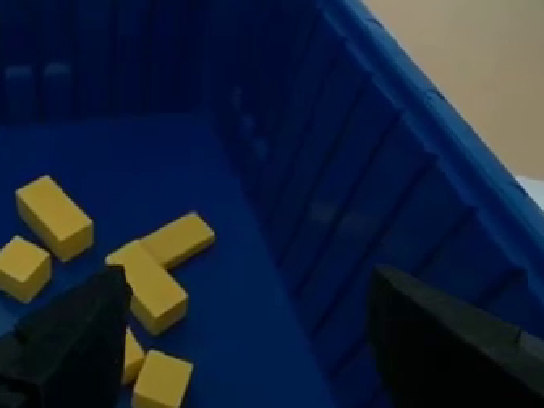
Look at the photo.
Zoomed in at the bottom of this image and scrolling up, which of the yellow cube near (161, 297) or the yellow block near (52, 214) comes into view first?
the yellow cube
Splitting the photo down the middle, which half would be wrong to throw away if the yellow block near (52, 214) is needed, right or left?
left
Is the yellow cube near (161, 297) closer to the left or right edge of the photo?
left
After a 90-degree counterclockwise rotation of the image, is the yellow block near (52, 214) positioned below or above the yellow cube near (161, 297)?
below
